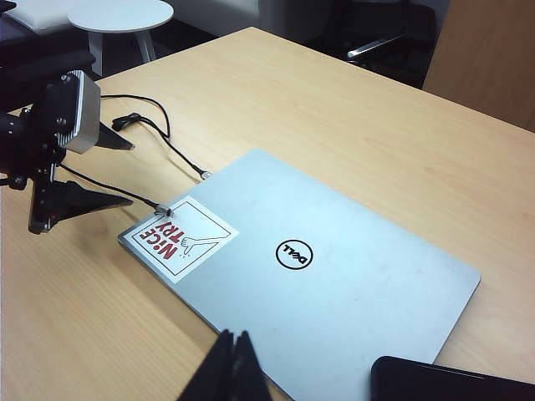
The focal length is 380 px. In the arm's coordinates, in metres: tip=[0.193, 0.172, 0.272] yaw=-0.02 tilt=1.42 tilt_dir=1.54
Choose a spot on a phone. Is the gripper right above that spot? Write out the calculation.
Phone: at (451, 379)
Where the gripper would land: below the picture
Gap right in the picture ~ 0.170 m
Gap up in the picture ~ 0.097 m
Picture right, in the arm's axes = (cos(yaw), sin(yaw)) = (cos(-0.02), sin(-0.02)) = (1.000, -0.020)
Picture up, in the arm's axes = (-sin(yaw), cos(yaw)) = (0.020, 1.000)
Move = gap right * picture right + gap up * picture up = 0.170 * (1.000, -0.020) + 0.097 * (0.020, 1.000) = (0.172, 0.094) m
New position = tip + move = (0.193, 0.172) + (0.172, 0.094) = (0.365, 0.266) m
Distance to move = sqrt(0.172**2 + 0.094**2) = 0.196 m
Lined up (within 0.02 m)? 0.196 >= 0.02, so no
